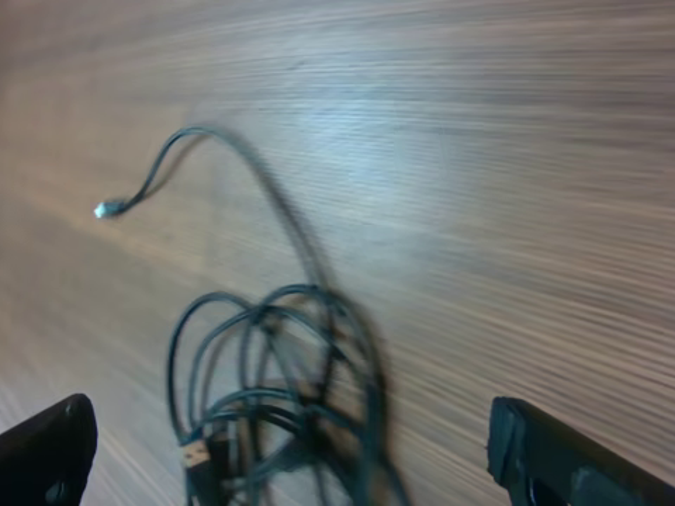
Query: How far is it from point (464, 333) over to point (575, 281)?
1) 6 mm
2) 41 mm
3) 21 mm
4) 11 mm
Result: 2
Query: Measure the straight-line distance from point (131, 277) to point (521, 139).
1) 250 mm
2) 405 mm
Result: 1
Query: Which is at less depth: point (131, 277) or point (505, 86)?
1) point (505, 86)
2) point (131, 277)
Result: 1
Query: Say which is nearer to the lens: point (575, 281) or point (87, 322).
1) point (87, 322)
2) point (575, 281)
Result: 2
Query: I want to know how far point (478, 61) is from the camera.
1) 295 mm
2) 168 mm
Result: 2
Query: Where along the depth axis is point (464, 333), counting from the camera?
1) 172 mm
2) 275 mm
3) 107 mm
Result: 1
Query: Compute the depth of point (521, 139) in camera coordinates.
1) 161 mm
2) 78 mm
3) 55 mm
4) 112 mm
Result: 1
